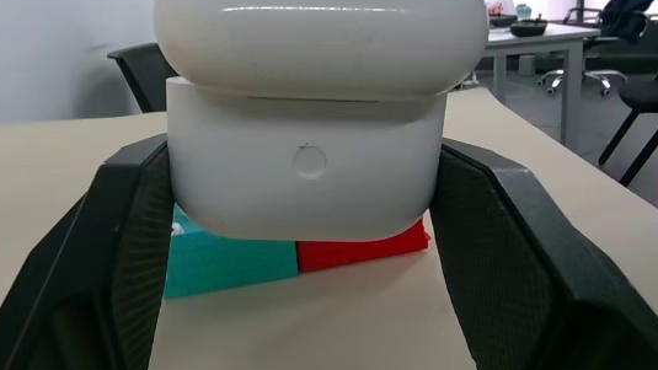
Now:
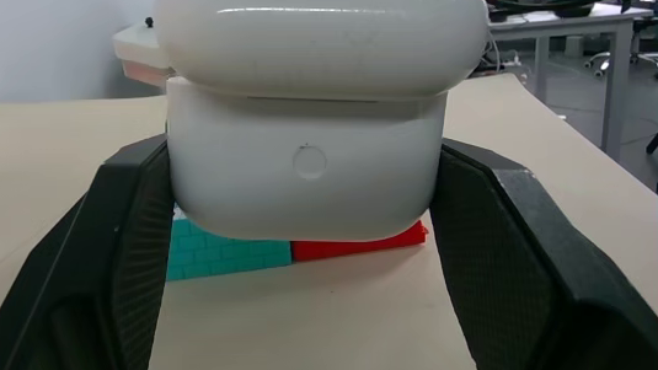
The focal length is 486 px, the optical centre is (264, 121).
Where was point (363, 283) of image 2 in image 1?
[368, 291]
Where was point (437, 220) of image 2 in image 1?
on the gripper
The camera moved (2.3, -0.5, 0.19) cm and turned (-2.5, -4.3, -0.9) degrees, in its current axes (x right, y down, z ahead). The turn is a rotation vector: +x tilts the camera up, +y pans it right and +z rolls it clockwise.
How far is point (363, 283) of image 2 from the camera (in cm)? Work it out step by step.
Same point in image 1: (368, 291)
Lens distortion: small
With the camera's turn undone = (368, 291) rotated by (2.5, 4.3, 0.9) degrees = (402, 272)
Parallax in x = 402 − 363 = 39 px
Pixels from centre = 402 − 264 = 138 px
Depth = (focal length × move right − pixels from centre × move ahead) ÷ parallax = (486 × 2.3 − 138 × 0.19) ÷ 39 = (1117.8 − 26.22) ÷ 39 = 1091.58 ÷ 39 = 28.0 cm
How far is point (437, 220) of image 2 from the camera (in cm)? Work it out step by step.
Same point in image 1: it moves with the camera, so can't triangulate
Depth by eye ≈ 9.3 cm
